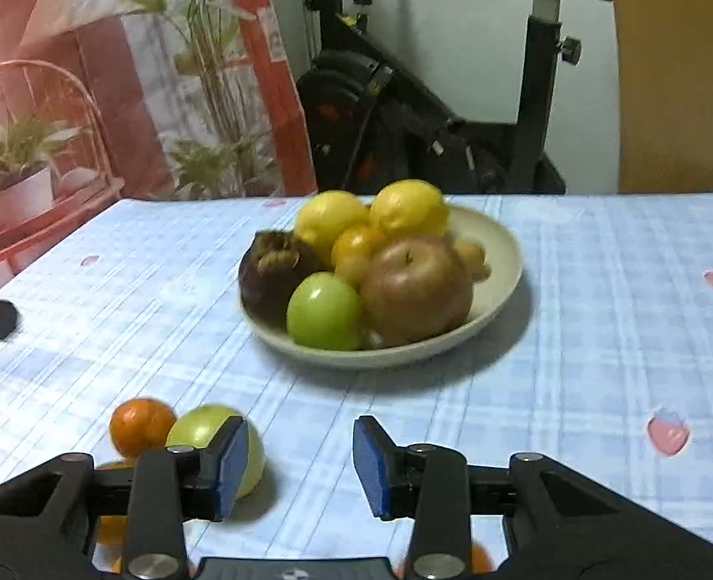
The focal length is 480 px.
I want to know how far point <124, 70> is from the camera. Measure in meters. 0.856 metres.
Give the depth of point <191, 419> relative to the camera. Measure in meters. 0.203 metres.
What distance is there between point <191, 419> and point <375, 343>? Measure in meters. 0.117 metres.
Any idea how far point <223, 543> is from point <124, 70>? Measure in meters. 0.975 metres.
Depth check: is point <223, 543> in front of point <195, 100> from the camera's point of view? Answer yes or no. Yes.
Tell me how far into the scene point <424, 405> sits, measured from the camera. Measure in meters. 0.244 metres.
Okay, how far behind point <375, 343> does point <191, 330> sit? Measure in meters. 0.058 metres.
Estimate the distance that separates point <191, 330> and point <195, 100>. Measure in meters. 0.833 metres.
